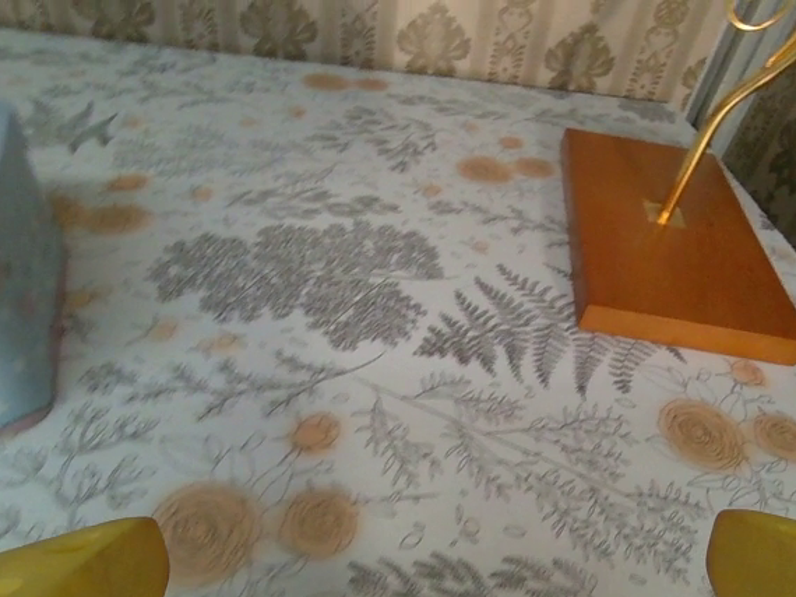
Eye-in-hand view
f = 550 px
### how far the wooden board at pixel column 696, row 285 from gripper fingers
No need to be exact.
265 millimetres

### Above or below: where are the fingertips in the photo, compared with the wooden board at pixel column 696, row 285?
below

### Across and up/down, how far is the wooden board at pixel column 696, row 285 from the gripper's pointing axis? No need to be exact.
right 149 millimetres; down 32 millimetres

